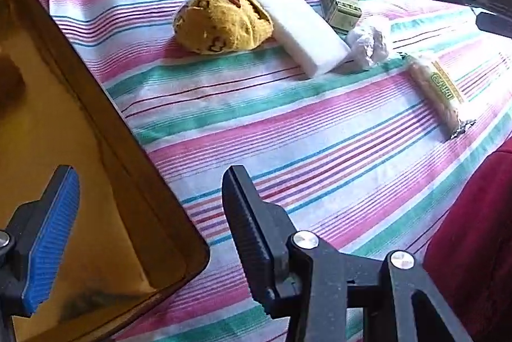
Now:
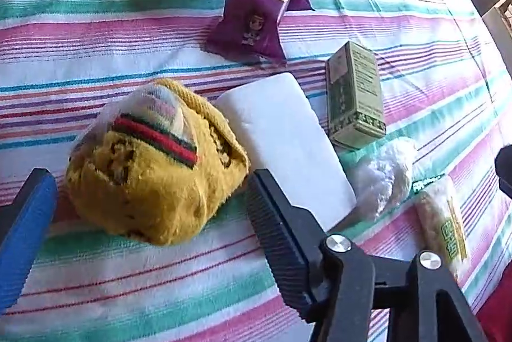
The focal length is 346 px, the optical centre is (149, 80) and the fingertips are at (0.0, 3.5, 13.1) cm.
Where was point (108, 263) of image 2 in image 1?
[203, 78]
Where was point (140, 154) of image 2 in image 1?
out of view
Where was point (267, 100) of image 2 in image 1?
out of view
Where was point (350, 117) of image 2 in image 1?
[334, 6]
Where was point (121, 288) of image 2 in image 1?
[213, 91]
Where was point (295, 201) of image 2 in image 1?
[307, 48]
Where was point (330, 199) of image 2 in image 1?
[330, 45]
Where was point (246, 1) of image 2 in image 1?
out of view
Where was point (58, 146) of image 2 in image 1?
[163, 26]
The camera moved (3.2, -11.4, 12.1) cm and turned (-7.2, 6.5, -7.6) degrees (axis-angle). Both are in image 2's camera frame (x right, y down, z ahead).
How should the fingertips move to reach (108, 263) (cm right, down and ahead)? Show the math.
Same point in image 1: (203, 78)
Lens distortion: too large to triangulate
Estimated depth: about 14.1 cm
Right of the camera: about -1.9 cm
Down from the camera: about 8.3 cm
From the fingertips = (right, down, depth) - fingertips = (-1.9, 8.3, 14.1) - (0.0, 3.5, 13.1) = (-1.9, 4.8, 1.0) cm
Would the fingertips close on that exact spot? no
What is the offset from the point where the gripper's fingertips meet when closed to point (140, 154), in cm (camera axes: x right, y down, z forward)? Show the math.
Same point in image 1: out of view, so can't triangulate
Estimated depth: about 12.0 cm
Right of the camera = (x - centre x) * depth / focal length = (140 - 149) * 12.0 / 346 = -0.3 cm
Down from the camera = (y - centre y) * depth / focal length = (154 - 80) * 12.0 / 346 = 2.6 cm
From the fingertips = (right, down, depth) - fingertips = (-0.3, 2.6, 12.0) - (0.0, 3.5, 13.1) = (-0.3, -0.9, -1.1) cm
Would the fingertips close on that exact spot? maybe
